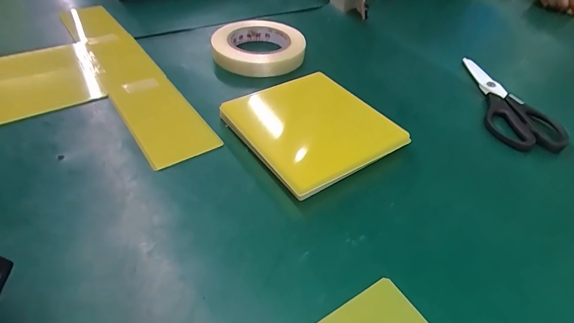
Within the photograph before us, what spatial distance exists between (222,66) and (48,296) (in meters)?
0.295

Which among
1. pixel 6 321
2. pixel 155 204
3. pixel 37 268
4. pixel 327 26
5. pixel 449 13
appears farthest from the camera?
pixel 449 13

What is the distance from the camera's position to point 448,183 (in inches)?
12.83

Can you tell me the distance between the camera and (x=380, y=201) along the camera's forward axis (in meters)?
0.292

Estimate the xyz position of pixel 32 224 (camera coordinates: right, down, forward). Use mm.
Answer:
(-187, 47, 253)

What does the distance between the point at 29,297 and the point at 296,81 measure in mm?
306

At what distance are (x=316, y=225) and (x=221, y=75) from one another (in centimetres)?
24.1

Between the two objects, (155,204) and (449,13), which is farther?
(449,13)

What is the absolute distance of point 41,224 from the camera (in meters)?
0.254

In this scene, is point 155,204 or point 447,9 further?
point 447,9

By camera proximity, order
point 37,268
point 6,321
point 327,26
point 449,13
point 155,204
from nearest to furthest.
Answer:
point 6,321, point 37,268, point 155,204, point 327,26, point 449,13

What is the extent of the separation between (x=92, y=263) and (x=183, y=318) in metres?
0.079

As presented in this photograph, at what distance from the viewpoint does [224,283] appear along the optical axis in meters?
0.234

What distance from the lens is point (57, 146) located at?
0.306 metres

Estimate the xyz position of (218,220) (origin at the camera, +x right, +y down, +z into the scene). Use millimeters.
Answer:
(-54, 47, 270)

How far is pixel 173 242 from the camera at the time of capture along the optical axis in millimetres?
254

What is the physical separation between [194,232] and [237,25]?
12.26 inches

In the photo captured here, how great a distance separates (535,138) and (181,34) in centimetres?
45.5

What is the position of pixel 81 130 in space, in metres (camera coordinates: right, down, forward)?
(-0.200, -0.031, 0.335)

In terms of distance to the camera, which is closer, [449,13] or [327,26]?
[327,26]

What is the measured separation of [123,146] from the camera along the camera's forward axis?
32.5 centimetres

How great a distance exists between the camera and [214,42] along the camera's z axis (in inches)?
17.35

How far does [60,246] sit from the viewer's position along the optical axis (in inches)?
9.66
